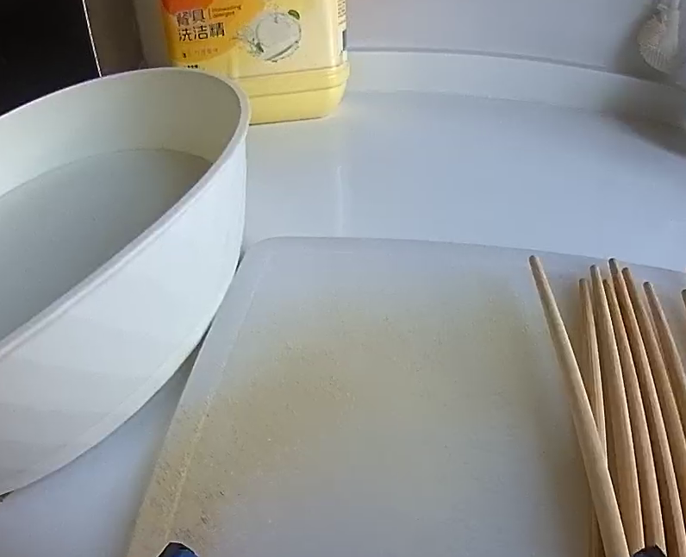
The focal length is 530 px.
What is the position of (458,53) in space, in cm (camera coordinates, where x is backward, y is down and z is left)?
(-42.8, -20.2, -9.2)

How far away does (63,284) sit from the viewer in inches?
9.54

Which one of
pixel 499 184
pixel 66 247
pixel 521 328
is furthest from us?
pixel 499 184

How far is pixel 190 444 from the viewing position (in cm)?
17.9

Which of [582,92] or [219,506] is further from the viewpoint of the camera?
[582,92]

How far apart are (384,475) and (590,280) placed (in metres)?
0.140

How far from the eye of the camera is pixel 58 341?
144mm

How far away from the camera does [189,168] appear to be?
12.42 inches

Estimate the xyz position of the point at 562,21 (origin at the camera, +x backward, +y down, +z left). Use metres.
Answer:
(-0.398, -0.236, -0.177)

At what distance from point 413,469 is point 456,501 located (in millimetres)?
18

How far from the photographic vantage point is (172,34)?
364mm

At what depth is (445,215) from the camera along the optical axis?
0.952 ft

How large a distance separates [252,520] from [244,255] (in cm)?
14.7

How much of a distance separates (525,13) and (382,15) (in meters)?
0.121

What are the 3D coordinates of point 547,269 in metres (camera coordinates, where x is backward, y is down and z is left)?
(-0.237, -0.007, -0.095)

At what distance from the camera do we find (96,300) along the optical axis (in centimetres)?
15.0

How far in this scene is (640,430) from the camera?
0.158m

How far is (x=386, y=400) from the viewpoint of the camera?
186 millimetres

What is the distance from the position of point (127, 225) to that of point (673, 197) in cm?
34.1

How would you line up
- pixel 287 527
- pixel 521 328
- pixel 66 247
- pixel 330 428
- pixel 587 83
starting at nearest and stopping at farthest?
pixel 287 527 → pixel 330 428 → pixel 521 328 → pixel 66 247 → pixel 587 83

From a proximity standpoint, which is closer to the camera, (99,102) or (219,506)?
(219,506)

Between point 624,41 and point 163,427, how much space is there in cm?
46.3
